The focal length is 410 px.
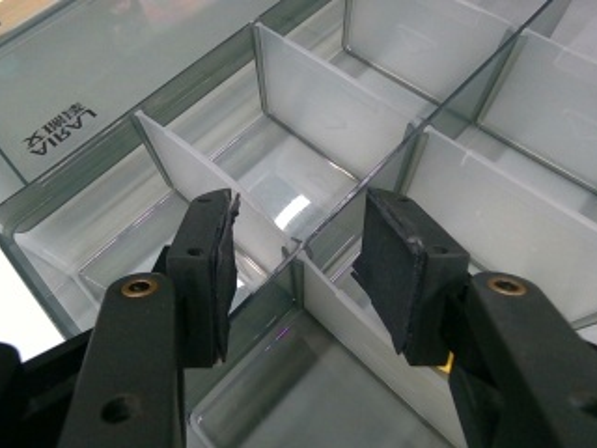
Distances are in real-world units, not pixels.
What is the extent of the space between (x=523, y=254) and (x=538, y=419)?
82mm

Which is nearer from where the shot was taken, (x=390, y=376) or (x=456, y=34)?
(x=390, y=376)

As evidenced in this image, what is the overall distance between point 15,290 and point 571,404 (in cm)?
15.5

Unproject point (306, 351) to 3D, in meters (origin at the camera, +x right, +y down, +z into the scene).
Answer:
(0.002, 0.038, 0.121)

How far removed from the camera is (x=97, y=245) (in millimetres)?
138

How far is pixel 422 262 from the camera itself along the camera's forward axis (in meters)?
0.065

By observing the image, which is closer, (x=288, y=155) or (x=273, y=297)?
(x=273, y=297)

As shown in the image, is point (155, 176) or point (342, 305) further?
point (155, 176)

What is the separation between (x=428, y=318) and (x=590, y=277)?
61mm

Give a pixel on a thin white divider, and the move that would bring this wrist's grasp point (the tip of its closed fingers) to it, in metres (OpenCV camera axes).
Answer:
[198, 182], offset (-0.031, -0.014, 0.000)

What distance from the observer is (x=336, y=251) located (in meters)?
0.121

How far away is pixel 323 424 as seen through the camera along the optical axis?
0.112m

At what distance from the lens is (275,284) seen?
0.086 m

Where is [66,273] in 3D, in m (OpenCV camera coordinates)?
(-0.076, 0.016, 0.128)

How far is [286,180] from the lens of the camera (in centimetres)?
14.9

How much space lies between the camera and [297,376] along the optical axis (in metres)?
0.117

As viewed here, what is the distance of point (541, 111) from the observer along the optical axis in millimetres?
136
